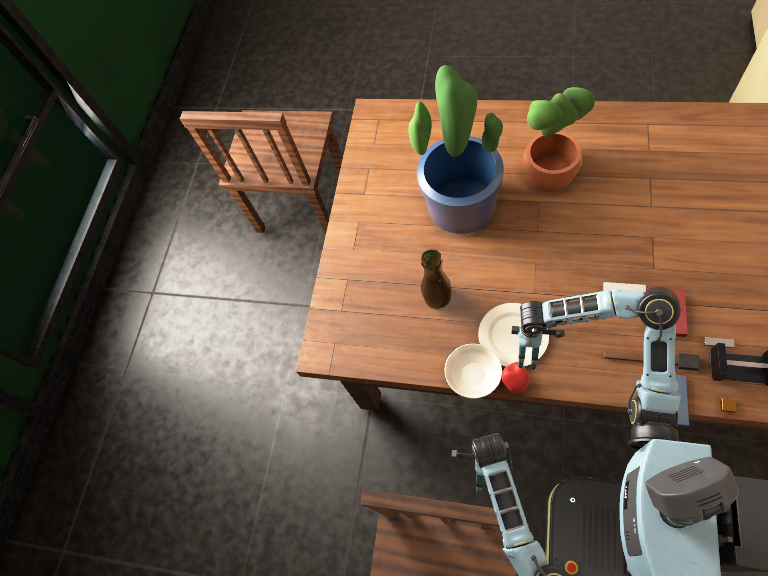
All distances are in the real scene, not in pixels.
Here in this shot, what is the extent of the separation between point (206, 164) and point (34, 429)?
69.78 inches

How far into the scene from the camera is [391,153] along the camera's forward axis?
2.473 metres

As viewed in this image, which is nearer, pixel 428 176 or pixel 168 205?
pixel 428 176

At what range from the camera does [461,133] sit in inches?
72.50

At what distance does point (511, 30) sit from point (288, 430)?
283.2 cm

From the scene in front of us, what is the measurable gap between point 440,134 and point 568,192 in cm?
59.0

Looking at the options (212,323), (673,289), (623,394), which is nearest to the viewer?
(623,394)

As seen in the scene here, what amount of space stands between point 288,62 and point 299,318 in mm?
1891

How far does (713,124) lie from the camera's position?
2298mm

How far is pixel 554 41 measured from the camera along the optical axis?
368.1cm

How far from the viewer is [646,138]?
231.6 centimetres

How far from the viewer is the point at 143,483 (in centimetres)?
285.2

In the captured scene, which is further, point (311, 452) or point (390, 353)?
point (311, 452)

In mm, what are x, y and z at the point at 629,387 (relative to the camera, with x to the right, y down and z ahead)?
(801, 325, 1914)

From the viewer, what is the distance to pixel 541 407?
2.724m

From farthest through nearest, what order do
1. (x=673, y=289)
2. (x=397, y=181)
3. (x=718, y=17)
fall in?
(x=718, y=17) → (x=397, y=181) → (x=673, y=289)

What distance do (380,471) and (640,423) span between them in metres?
1.510

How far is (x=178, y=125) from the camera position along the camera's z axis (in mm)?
3855

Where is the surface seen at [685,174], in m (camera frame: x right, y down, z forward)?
(1.141, -0.429, 2.221)

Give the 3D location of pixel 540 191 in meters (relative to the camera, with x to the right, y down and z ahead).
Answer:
(0.609, -0.376, 2.284)

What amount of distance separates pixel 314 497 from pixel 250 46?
3041 millimetres

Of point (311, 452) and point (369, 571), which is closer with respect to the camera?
point (369, 571)

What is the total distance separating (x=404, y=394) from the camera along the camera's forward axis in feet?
9.345
